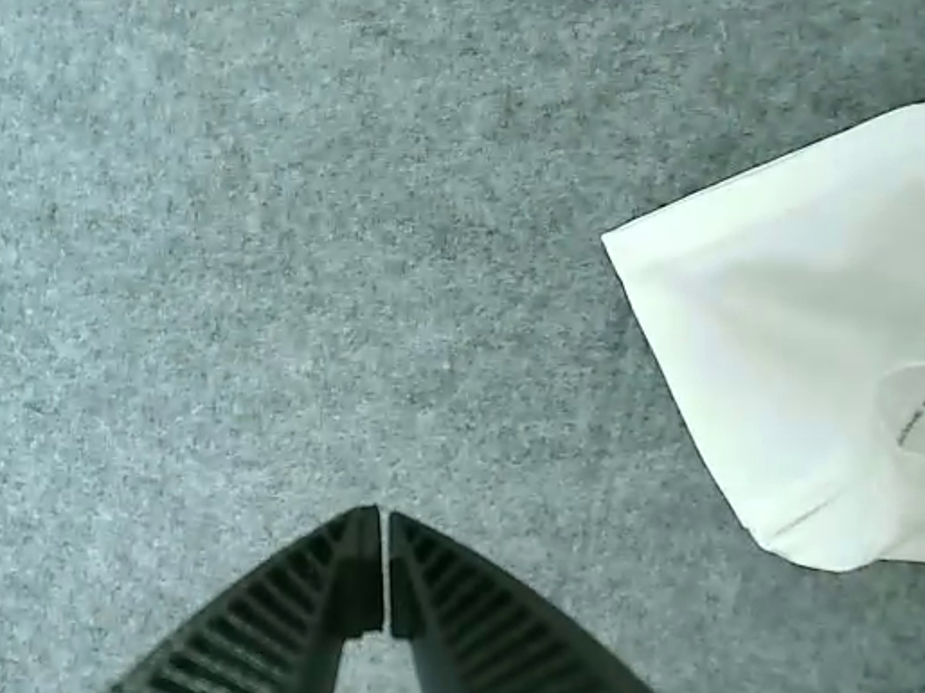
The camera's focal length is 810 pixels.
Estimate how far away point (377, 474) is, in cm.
28.7
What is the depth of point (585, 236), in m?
0.272
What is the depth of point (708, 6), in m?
0.264
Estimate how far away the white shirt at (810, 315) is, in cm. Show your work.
Real size ≈ 13.0 cm
Endpoints: (801, 151), (825, 569)
Apparent size = √((825 − 801)² + (569 − 151)²) = 419 px
Depth = focal length × real size ÷ apparent size = 810 × 13.0 ÷ 419 = 25.1 cm
